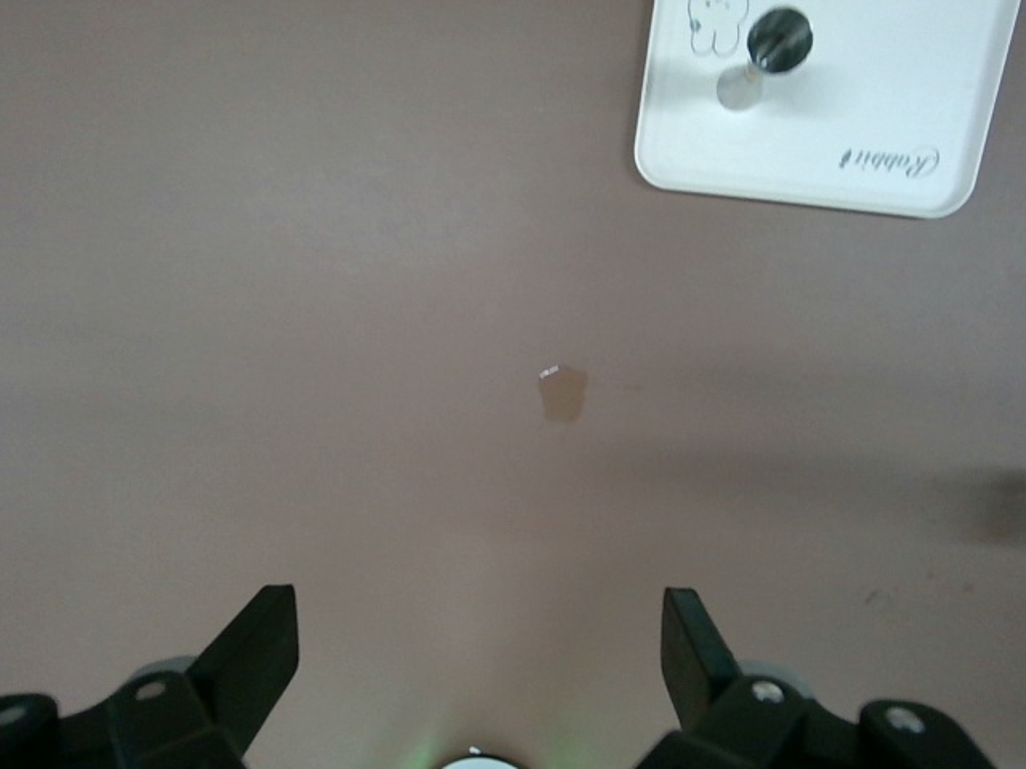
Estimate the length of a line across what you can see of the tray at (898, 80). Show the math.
Real span ≈ 31.4 cm
Edges: (638, 108), (993, 108)
Span in pixels = 993 − 638 = 355 px
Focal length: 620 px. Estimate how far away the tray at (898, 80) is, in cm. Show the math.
Depth = focal length × real span ÷ span in pixels = 620 × 31.4 ÷ 355 = 54.8 cm
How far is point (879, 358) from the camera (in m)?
0.603
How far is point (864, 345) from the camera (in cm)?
60.2
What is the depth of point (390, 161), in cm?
60.2
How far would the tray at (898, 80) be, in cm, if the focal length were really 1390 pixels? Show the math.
Depth = focal length × real span ÷ span in pixels = 1390 × 31.4 ÷ 355 = 122.9 cm
